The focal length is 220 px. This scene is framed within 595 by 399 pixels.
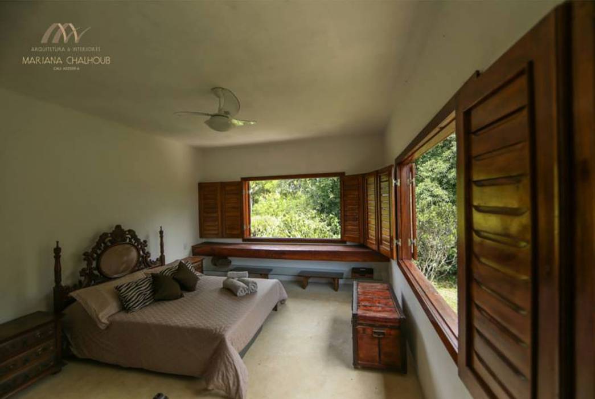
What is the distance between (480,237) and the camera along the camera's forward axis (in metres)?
0.77

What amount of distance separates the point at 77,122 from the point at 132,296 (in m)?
2.07

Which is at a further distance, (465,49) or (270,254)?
(270,254)

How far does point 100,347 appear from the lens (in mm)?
2100

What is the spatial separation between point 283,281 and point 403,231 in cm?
264

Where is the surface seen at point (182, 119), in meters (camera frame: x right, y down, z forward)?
(-1.50, -1.04, 2.89)

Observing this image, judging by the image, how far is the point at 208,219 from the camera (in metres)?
4.61

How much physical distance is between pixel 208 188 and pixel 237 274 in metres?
2.22

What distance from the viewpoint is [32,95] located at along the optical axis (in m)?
2.14

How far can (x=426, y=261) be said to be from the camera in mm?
2846

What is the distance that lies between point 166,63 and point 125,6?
498mm

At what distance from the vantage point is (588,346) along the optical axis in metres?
0.41

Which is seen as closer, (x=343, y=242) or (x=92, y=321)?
(x=92, y=321)

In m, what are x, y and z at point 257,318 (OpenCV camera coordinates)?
(-0.43, 1.28, 2.39)

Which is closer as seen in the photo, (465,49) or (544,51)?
(544,51)

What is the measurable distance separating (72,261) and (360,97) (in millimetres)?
3652

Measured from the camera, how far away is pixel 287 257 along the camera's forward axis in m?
3.90

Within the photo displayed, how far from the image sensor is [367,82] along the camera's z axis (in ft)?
6.84

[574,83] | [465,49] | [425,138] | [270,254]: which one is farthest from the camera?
[270,254]

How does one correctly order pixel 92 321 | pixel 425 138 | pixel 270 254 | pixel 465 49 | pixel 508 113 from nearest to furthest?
pixel 508 113 < pixel 465 49 < pixel 425 138 < pixel 92 321 < pixel 270 254

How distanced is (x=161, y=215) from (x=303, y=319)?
278 cm

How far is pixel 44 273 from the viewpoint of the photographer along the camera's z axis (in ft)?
7.39

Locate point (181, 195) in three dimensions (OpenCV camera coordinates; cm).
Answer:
(-217, -7, 414)
